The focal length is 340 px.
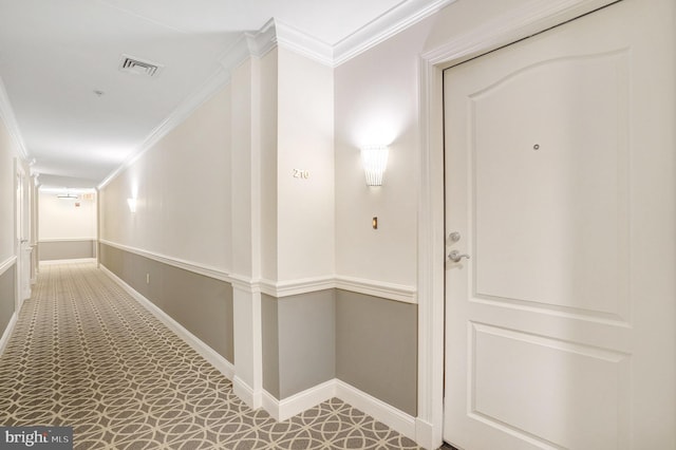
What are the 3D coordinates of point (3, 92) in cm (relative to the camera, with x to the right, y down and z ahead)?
(-311, -123, 321)

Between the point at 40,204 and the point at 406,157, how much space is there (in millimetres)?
13775

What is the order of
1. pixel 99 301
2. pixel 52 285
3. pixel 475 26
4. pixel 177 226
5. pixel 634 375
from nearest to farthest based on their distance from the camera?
pixel 634 375
pixel 475 26
pixel 177 226
pixel 99 301
pixel 52 285

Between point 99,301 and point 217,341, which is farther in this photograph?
point 99,301

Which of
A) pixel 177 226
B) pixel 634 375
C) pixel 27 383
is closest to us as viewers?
pixel 634 375

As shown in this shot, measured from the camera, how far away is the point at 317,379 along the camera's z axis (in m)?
2.43

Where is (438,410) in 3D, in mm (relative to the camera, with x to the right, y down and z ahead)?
(571, 1049, 1947)

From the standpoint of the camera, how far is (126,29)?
2225mm

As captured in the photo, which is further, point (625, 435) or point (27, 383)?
point (27, 383)

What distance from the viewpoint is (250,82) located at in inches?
95.1

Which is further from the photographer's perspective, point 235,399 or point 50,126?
point 50,126

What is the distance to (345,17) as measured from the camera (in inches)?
82.8

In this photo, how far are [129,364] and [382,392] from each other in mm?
2329

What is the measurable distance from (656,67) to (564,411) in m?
1.45

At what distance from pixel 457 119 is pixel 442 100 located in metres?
0.15

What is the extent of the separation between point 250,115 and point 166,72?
3.44ft

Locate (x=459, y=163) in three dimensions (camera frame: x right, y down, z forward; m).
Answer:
(0.66, -0.34, 1.88)

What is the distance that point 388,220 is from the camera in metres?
2.14

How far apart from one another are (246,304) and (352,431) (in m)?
1.08

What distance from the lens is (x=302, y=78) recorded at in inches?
92.9

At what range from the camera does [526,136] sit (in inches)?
63.9

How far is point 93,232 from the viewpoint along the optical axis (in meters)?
12.3

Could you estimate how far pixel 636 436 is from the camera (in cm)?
135
